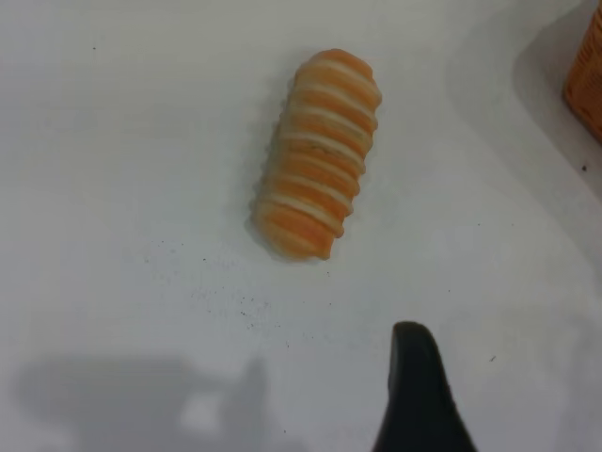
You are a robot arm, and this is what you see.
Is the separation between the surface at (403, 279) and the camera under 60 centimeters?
yes
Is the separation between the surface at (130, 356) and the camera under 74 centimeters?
yes
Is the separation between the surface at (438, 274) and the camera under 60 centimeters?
yes
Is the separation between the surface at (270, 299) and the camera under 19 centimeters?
no
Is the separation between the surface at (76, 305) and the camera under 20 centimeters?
no
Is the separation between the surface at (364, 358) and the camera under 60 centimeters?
yes
